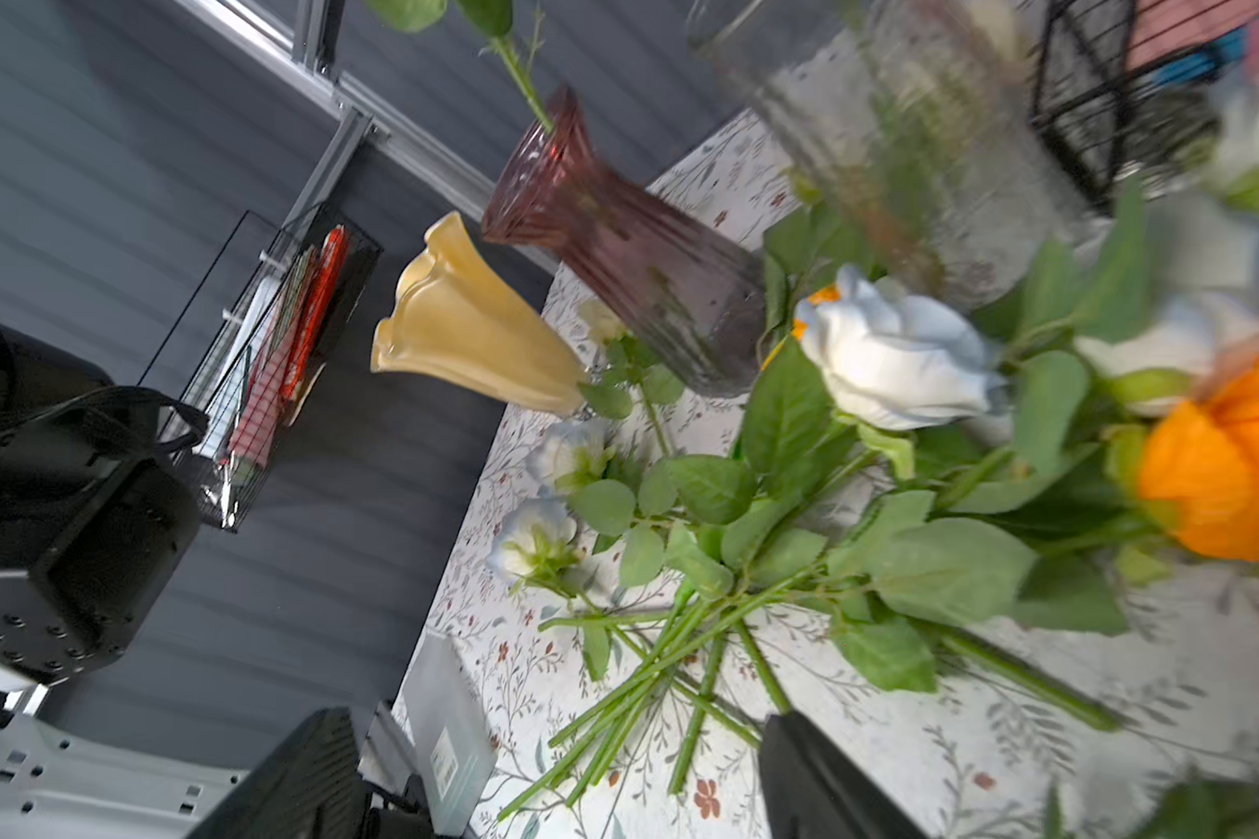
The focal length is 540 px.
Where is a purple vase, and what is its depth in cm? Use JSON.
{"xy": [673, 277], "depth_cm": 35.6}
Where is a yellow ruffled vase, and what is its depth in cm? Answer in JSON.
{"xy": [464, 331], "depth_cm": 45.7}
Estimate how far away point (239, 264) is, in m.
0.715
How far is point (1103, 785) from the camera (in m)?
0.179
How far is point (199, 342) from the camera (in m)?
0.684
